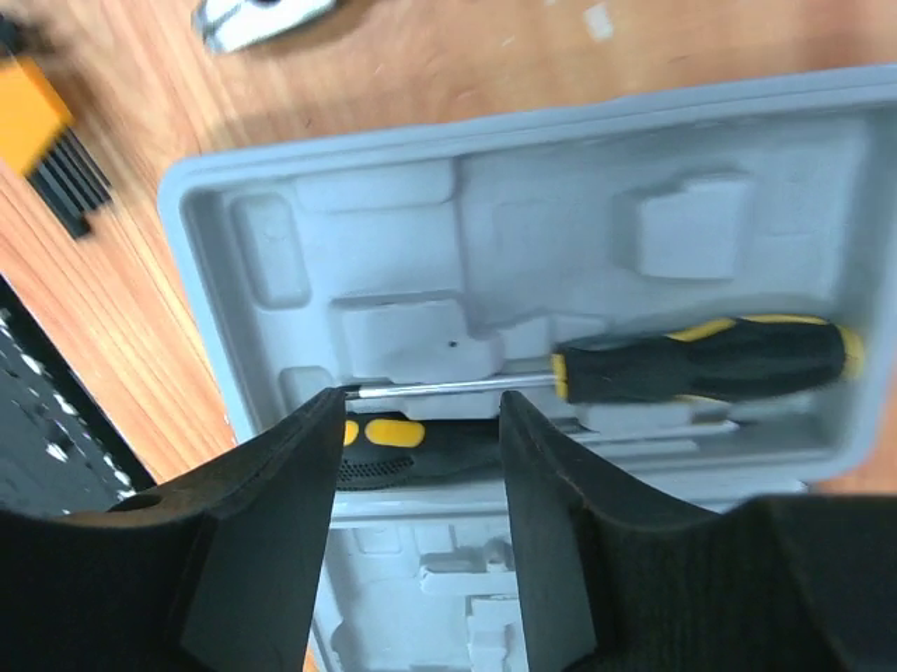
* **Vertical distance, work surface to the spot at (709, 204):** 0.7 inches
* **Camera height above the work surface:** 6.6 inches
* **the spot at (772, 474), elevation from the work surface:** 0.9 inches
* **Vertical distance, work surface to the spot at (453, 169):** 0.6 inches
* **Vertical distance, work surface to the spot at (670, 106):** 0.9 inches
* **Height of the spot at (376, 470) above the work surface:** 1.1 inches
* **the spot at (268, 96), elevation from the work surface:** 0.0 inches
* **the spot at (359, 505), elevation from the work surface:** 0.9 inches
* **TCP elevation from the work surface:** 1.7 inches
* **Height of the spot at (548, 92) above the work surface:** 0.0 inches
